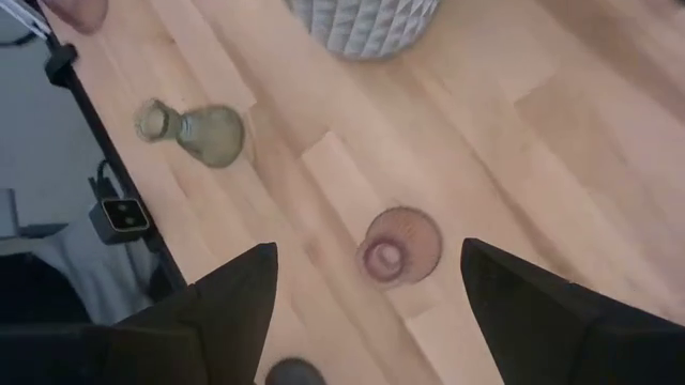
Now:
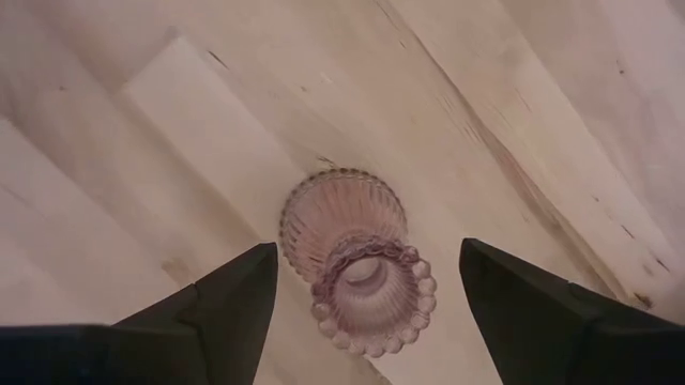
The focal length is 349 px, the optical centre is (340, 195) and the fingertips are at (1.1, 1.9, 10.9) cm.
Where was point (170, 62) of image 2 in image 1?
[324, 144]
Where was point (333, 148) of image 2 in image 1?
[402, 195]
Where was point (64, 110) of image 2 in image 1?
[275, 164]
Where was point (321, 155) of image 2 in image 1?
[395, 199]
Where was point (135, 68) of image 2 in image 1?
[308, 146]
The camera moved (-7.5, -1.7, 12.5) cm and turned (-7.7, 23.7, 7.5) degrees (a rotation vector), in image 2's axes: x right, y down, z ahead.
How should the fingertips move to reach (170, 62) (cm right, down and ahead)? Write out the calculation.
In image 1: (324, 144)
Lens distortion: small
Corrected for the turn = (324, 144) rotated by (7.7, -23.7, -7.5) degrees = (153, 98)
Shift in y = 98 - 62 = 36 px
Pixels from centre = 98 - 195 = -97 px
Depth = (focal length * move down - pixels from centre * move ahead) / shift = (349 * (-1.7) - (-97) * 12.5) / 36 = (-593.3 - (-1212.5)) / 36 = 619.2 / 36 = 17.2 cm
Right of the camera = (x - centre x) * depth / focal length = (170 - 340) * 17.2 / 349 = -8.4 cm
Down from the camera = (y - centre y) * depth / focal length = (62 - 195) * 17.2 / 349 = -6.6 cm
From the fingertips = (right, down, depth) - fingertips = (-8.4, -6.6, 17.2) - (1.1, 1.9, 10.9) = (-9.5, -8.5, 6.3) cm
Between the fingers? no
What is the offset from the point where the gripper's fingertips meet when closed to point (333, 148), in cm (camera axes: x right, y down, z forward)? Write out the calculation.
In image 1: (402, 195)
Lens distortion: small
Corrected for the turn = (402, 195) rotated by (7.7, -23.7, -7.5) degrees = (252, 148)
Shift in x = 252 - 333 = -81 px
Pixels from centre = 252 - 340 = -88 px
Depth = (focal length * move right - pixels from centre * move ahead) / shift = (349 * (-7.5) - (-88) * 12.5) / (-81) = (-2617.5 - (-1100)) / (-81) = -1517.5 / (-81) = 18.7 cm
Right of the camera = (x - centre x) * depth / focal length = (333 - 340) * 18.7 / 349 = -0.4 cm
Down from the camera = (y - centre y) * depth / focal length = (148 - 195) * 18.7 / 349 = -2.5 cm
From the fingertips = (right, down, depth) - fingertips = (-0.4, -2.5, 18.7) - (1.1, 1.9, 10.9) = (-1.5, -4.4, 7.8) cm
Between the fingers? no
